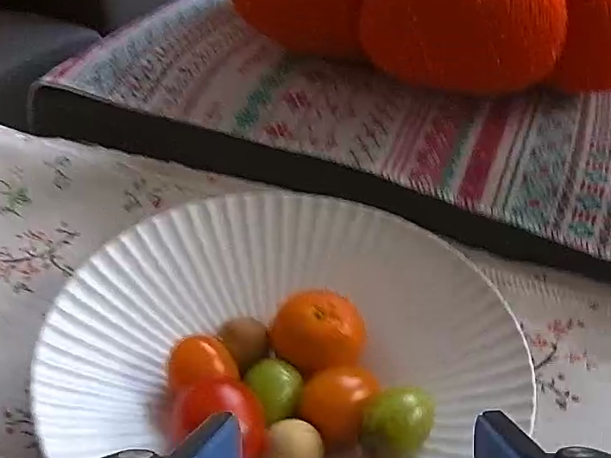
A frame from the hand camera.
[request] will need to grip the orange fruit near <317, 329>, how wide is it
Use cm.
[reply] 4.2 cm, roughly.
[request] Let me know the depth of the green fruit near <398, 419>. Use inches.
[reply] The camera is 9.7 in from the green fruit near <398, 419>.
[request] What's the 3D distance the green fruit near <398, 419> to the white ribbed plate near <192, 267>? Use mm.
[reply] 131 mm or so.
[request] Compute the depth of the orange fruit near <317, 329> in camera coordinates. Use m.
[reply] I'd estimate 0.277 m.
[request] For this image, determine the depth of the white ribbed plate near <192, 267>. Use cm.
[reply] The depth is 31.1 cm.
